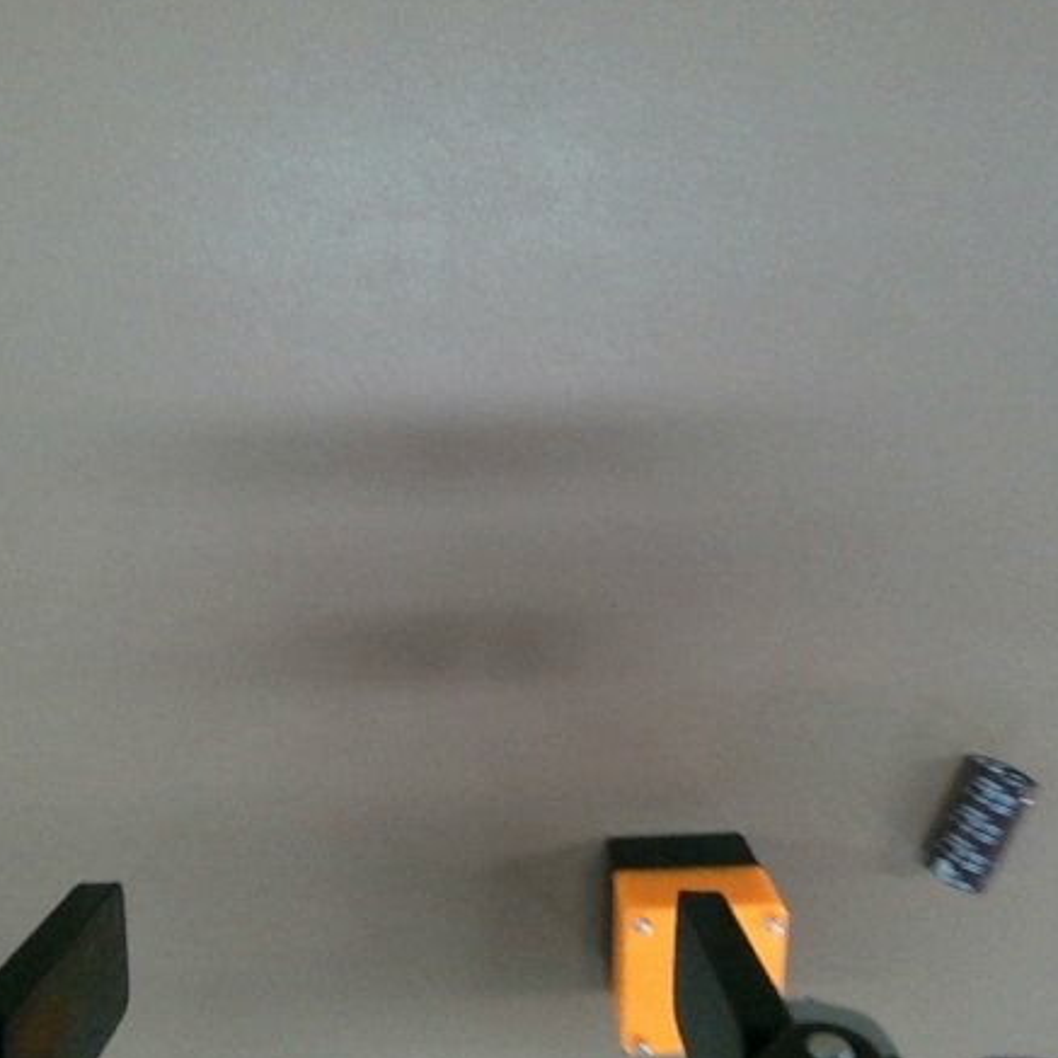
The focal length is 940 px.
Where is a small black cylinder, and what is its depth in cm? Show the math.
Location: (976, 824)
Endpoints: (945, 885), (1006, 763)
Span in pixels = √((1006 − 945)² + (885 − 763)²) = 136 px
Real span ≈ 6.7 cm
Distance = focal length × real span / span in pixels = 940 × 6.7 / 136 = 46.3 cm
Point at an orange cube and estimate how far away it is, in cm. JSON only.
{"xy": [650, 959], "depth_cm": 42.6}
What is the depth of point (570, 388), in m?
0.41
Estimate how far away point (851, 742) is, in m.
0.46
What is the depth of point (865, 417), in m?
0.42
